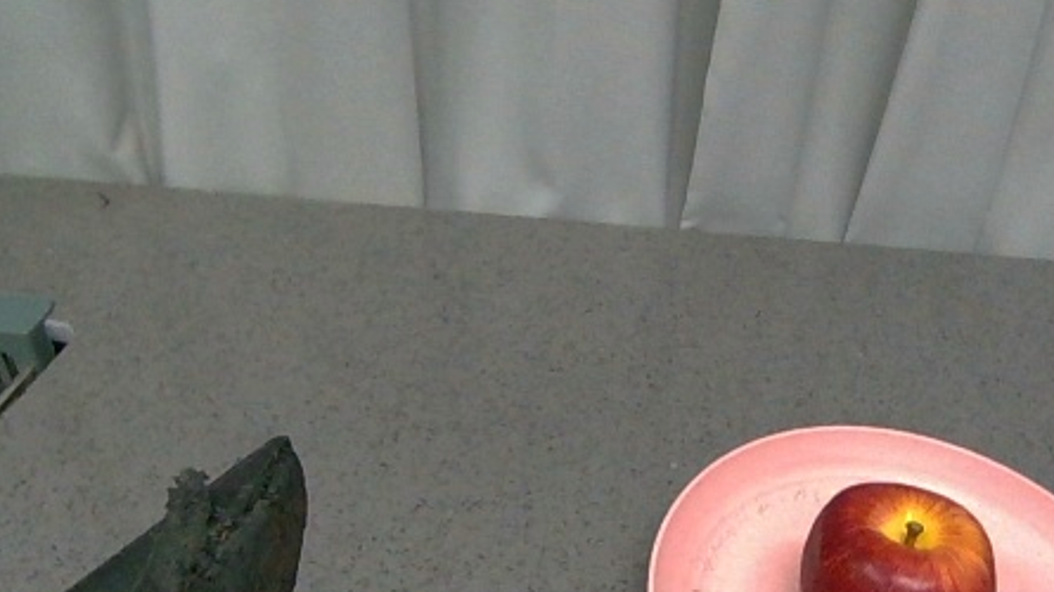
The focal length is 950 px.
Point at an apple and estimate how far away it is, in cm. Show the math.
Pixel: (896, 569)
Opposite edges: (801, 589), (995, 589)
Size in pixels = 995 - 801 = 194 px
Real size ≈ 7.4 cm
Depth = focal length × real size / size in pixels = 950 × 7.4 / 194 = 36.2 cm
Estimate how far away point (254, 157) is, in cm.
72.6
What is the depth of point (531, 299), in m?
0.63
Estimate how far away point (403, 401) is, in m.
0.54
